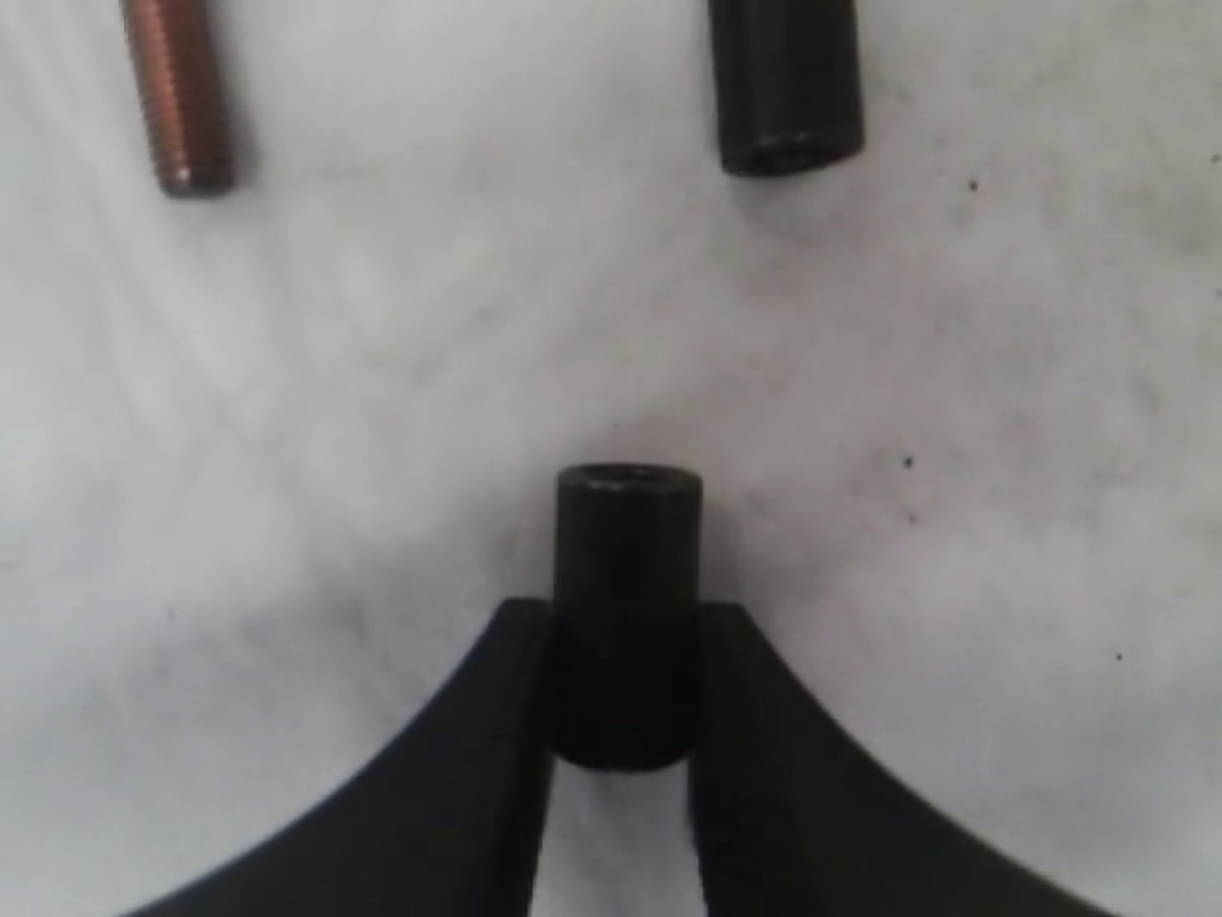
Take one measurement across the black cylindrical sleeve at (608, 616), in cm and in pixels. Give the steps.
Real size ≈ 1.7 cm
Endpoints: (551, 615), (695, 618)
Size in pixels = √((695 - 551)² + (618 - 615)²) = 144 px
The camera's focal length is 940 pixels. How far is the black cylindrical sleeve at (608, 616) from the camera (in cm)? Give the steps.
Depth = focal length · real size / size in pixels = 940 · 1.7 / 144 = 11.1 cm
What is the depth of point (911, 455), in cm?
12.8
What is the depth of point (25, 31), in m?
0.12
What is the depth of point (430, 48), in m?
0.12
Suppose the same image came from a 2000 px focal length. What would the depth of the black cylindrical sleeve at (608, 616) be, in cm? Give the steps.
Depth = focal length · real size / size in pixels = 2000 · 1.7 / 144 = 23.6 cm
